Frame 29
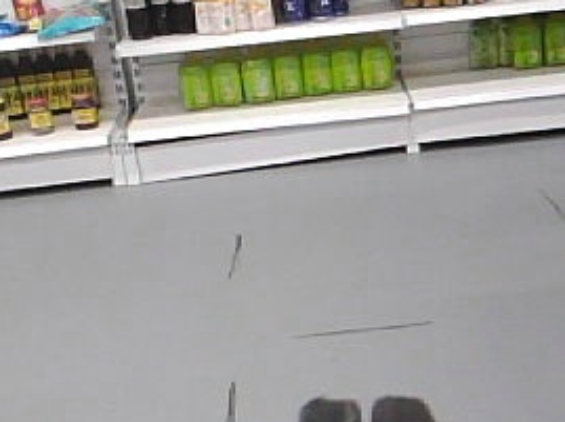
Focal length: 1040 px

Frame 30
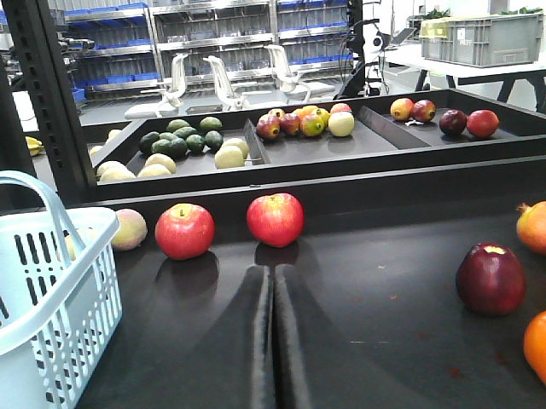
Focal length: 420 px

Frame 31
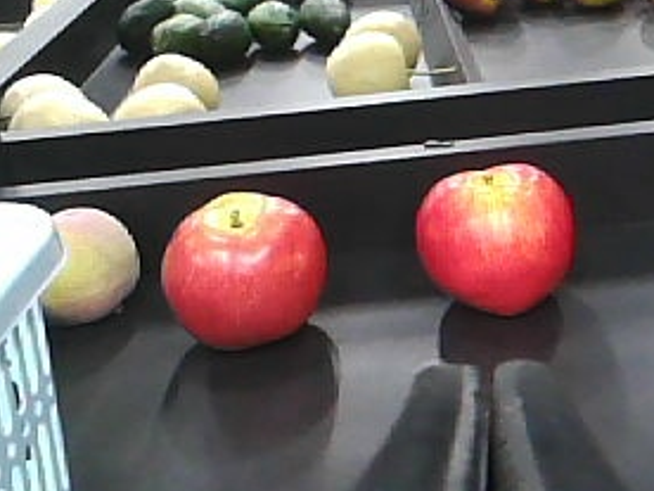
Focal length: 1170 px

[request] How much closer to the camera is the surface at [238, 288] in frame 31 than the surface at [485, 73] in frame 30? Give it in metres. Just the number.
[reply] 1.28
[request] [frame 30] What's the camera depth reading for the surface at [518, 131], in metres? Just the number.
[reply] 1.18
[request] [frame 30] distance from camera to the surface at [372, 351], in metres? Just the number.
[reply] 0.48
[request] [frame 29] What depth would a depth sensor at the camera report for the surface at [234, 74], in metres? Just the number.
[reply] 3.39
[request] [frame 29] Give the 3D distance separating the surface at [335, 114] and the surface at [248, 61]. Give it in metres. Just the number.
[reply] 0.34
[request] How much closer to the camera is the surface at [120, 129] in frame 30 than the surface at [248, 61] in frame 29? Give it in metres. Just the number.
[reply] 1.78
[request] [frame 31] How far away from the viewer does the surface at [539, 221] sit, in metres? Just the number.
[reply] 0.70
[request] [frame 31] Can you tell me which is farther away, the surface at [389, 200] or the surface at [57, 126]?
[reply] surface at [57, 126]
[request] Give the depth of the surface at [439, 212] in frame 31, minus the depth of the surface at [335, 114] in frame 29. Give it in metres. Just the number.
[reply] -2.56
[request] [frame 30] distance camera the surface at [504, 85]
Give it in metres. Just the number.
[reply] 2.06
